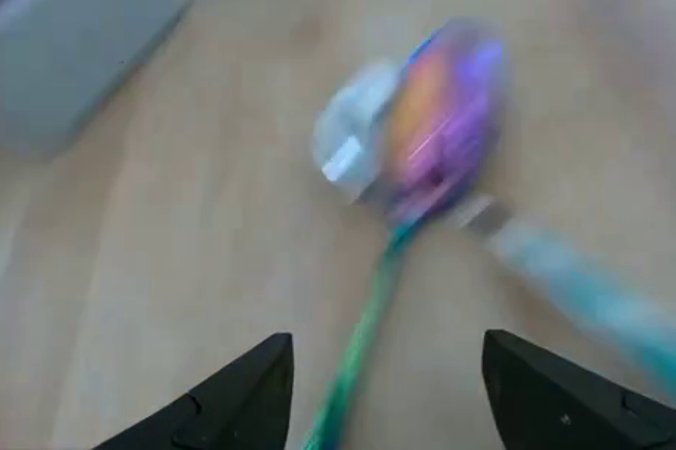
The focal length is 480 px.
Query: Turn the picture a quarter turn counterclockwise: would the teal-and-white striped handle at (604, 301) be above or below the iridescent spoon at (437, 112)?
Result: above
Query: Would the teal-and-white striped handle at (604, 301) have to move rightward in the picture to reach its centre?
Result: no
